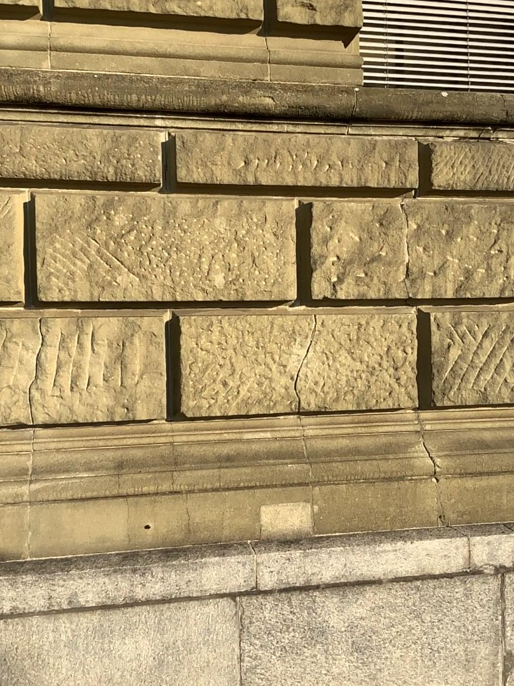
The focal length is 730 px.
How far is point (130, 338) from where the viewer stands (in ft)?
10.2

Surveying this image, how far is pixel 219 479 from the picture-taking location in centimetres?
314

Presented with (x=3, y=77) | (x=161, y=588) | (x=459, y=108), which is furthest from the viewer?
(x=459, y=108)

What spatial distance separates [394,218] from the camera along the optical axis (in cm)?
331

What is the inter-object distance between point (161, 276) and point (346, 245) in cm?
84

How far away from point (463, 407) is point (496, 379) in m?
0.22

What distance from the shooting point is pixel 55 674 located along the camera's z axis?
112 inches

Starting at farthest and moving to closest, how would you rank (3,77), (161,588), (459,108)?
(459,108)
(3,77)
(161,588)

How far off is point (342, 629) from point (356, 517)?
1.54 ft

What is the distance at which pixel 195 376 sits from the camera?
125 inches

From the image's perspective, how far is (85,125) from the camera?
309 cm

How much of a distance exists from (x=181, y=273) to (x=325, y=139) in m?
0.89

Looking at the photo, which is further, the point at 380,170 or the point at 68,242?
the point at 380,170

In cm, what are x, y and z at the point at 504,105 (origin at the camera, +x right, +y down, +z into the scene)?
(116, -111, 337)

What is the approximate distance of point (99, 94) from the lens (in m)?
3.16

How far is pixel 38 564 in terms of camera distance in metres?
2.87

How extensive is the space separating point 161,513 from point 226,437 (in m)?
0.43

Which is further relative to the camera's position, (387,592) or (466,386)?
(466,386)

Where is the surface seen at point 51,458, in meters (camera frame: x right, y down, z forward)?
(-0.86, 0.48, 3.07)

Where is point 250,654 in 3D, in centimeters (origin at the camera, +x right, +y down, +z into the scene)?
(-3, 128, 300)

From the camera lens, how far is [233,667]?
2.98 m

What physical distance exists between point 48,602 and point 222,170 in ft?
6.24

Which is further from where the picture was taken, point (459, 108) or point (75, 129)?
point (459, 108)
